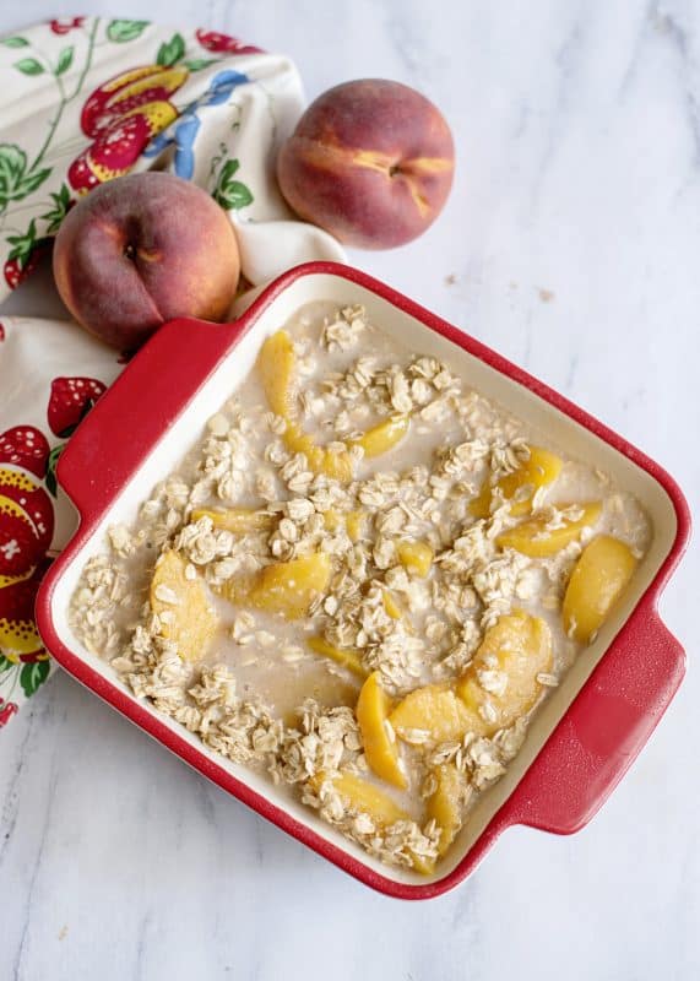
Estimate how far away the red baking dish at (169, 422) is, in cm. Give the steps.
Edges: (98, 401), (636, 759)
Physical size ≈ 27.6 cm
Apparent size = √((636 - 98)² + (759 - 401)²) = 646 px
Focal length ≈ 1810 px
Depth = focal length × physical size / apparent size = 1810 × 27.6 / 646 = 77.3 cm
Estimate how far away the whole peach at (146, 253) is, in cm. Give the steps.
Edges: (52, 264), (241, 264)
Physical size ≈ 8.4 cm
Apparent size = 241 - 52 = 189 px
Depth = focal length × physical size / apparent size = 1810 × 8.4 / 189 = 80.4 cm
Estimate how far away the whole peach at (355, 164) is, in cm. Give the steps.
Edges: (276, 164), (455, 164)
Physical size ≈ 8.2 cm
Apparent size = 455 - 276 = 179 px
Depth = focal length × physical size / apparent size = 1810 × 8.2 / 179 = 82.9 cm
